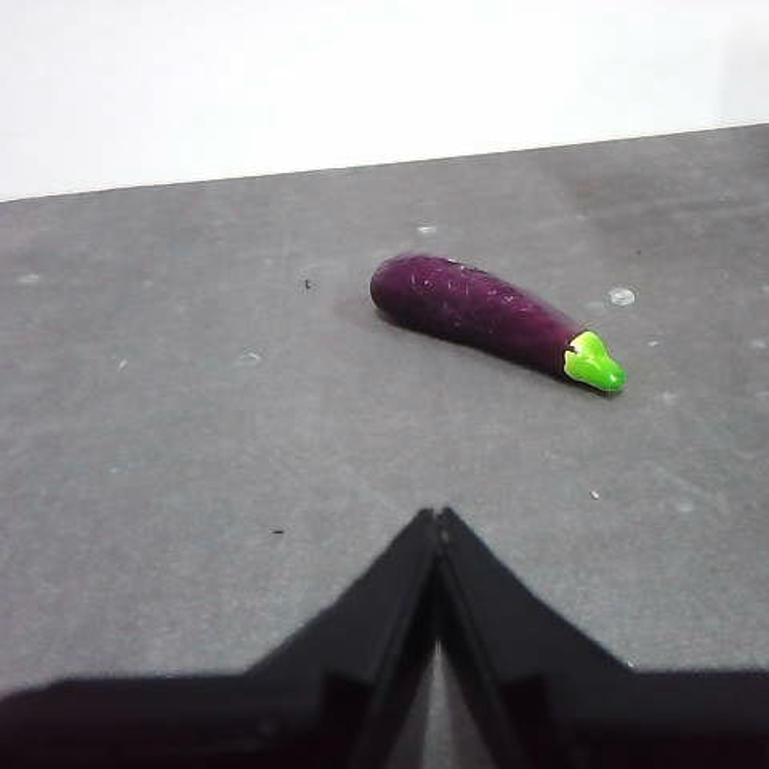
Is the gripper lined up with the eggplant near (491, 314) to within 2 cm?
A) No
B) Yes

A) No

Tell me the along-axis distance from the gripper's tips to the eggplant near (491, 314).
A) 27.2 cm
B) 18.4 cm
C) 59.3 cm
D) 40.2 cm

A) 27.2 cm

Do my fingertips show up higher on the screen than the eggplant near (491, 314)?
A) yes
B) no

B) no

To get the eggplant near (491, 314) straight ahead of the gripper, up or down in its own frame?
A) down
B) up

A) down

